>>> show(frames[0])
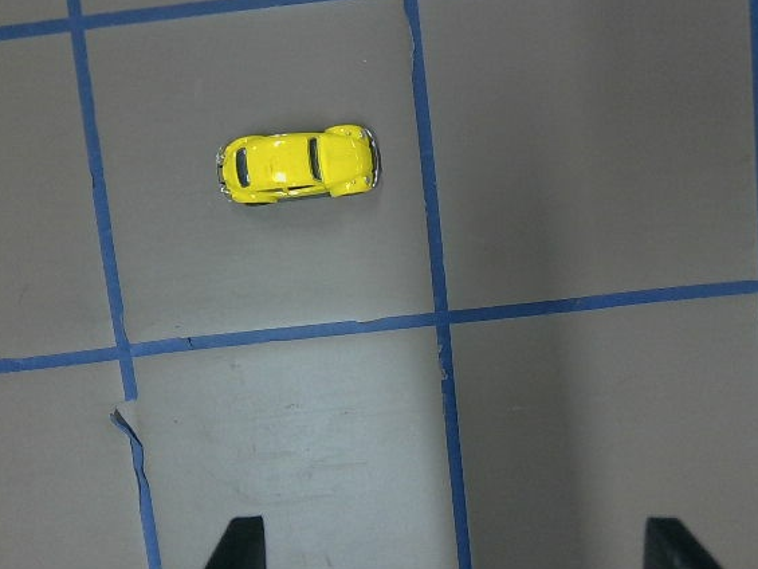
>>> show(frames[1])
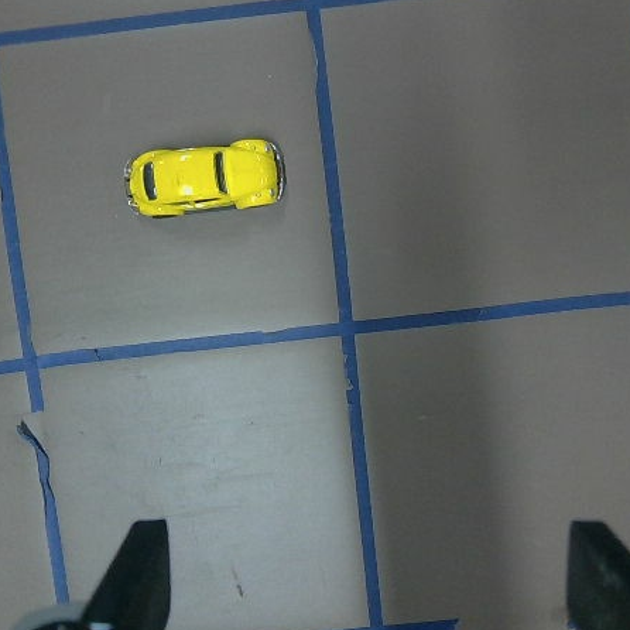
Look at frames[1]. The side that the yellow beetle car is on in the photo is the left.
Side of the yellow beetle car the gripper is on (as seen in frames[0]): right
